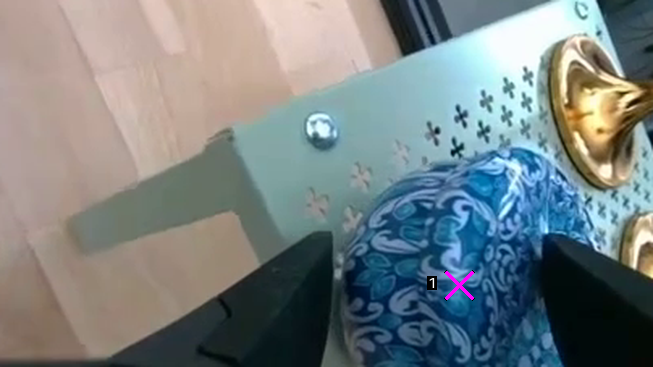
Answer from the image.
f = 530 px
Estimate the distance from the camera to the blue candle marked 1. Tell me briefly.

The depth of the blue candle marked 1 is 91 millimetres.

